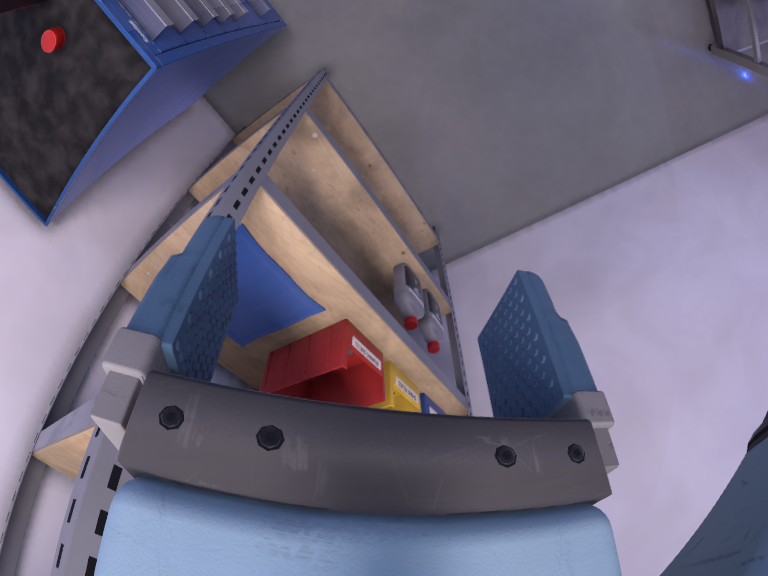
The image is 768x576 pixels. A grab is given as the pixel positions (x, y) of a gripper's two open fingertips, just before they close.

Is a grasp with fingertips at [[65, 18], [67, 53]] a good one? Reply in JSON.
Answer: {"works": false, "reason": "slips"}

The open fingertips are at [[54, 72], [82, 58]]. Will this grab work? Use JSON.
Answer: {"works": false, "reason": "misses"}

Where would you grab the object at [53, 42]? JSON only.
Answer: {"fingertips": [[54, 21], [57, 55]]}

